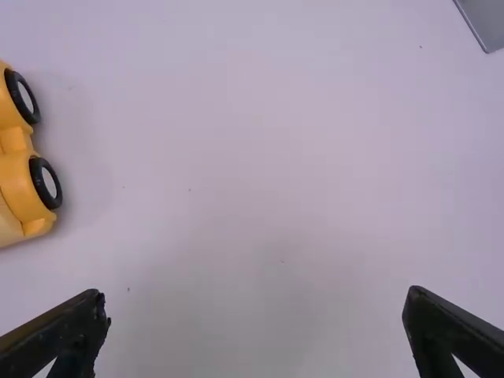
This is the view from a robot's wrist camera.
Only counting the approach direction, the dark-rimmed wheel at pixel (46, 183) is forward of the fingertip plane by 0.058 m.
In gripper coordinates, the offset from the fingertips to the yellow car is 0.098 m to the left, 0.016 m up and 0.050 m forward.
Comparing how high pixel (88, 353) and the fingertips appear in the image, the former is lower.
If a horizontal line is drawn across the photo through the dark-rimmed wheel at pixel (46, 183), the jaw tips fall below it.
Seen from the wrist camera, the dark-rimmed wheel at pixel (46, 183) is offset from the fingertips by 0.096 m to the left.
